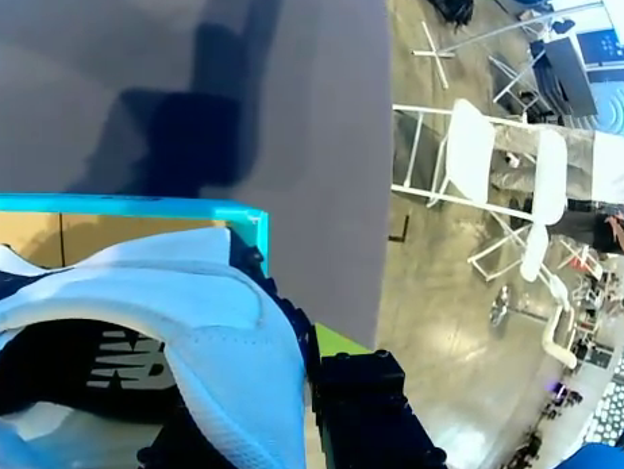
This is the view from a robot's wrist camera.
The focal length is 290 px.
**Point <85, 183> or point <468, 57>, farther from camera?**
Point <468, 57>.

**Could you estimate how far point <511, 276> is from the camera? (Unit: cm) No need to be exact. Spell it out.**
Two hundred twenty-one centimetres.

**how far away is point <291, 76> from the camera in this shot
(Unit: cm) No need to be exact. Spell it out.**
Thirty-three centimetres.

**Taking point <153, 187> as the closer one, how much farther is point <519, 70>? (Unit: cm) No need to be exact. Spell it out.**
One hundred seventy-three centimetres.

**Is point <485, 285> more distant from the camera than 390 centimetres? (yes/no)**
No.

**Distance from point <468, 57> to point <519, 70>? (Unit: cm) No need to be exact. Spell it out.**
One hundred fourteen centimetres.

